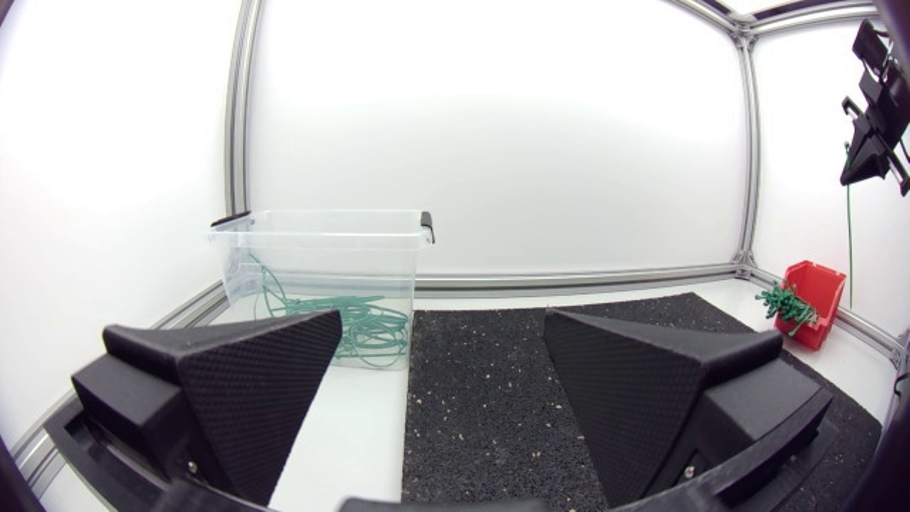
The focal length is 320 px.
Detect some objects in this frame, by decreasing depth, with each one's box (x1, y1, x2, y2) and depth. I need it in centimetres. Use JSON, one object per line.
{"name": "green cable", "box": [249, 255, 410, 368], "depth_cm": 35.7}
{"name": "clear plastic bin", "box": [210, 210, 435, 370], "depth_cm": 33.1}
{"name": "black speckled rubber mat", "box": [402, 293, 880, 512], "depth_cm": 27.4}

